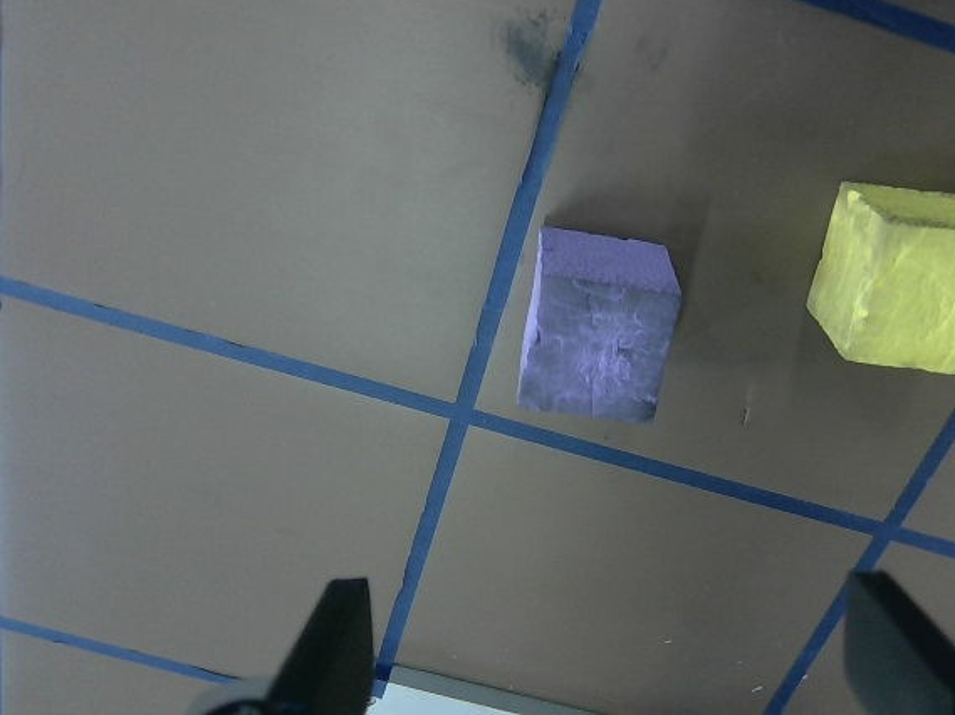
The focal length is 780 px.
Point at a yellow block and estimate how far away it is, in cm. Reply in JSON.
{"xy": [922, 277], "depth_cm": 30.0}
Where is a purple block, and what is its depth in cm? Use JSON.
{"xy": [598, 323], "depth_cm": 31.3}
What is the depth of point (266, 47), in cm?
32.9
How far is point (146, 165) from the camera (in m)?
0.352
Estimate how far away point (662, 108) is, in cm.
33.4
